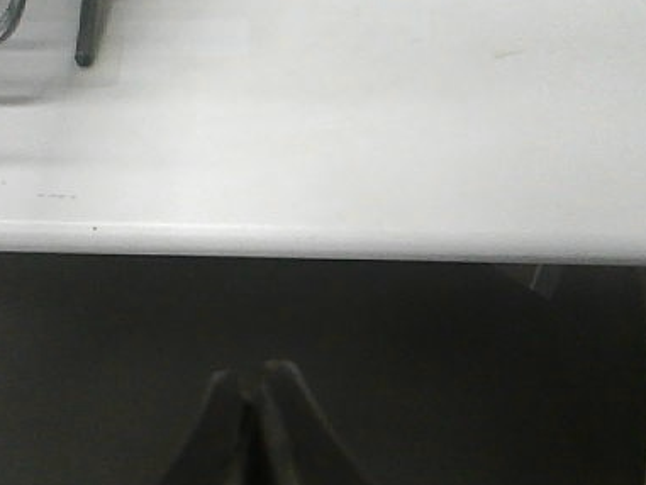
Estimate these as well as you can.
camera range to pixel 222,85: 475 millimetres
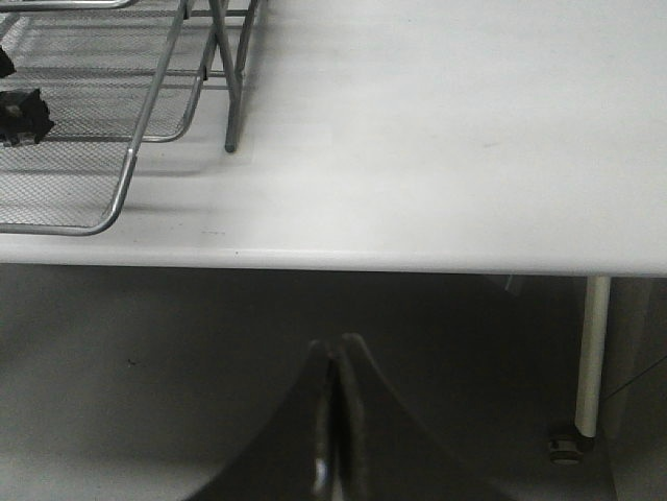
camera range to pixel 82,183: 481 millimetres
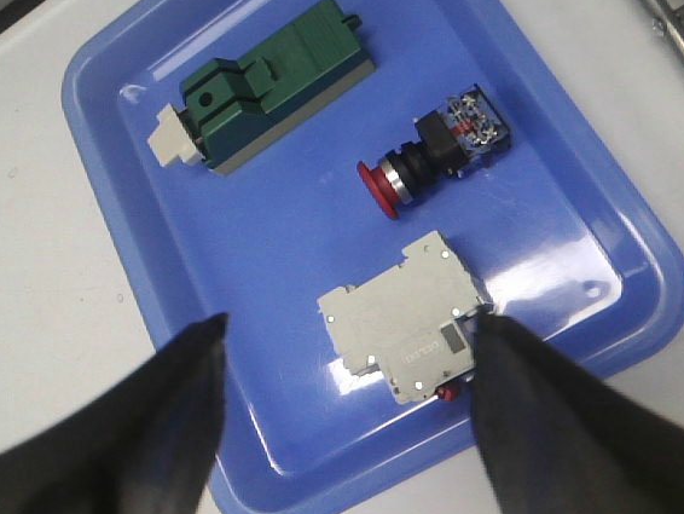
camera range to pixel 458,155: 300 millimetres
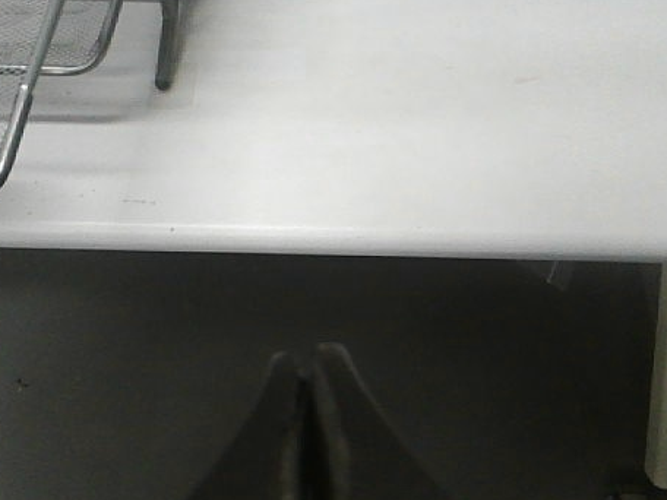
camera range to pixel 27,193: 444 millimetres
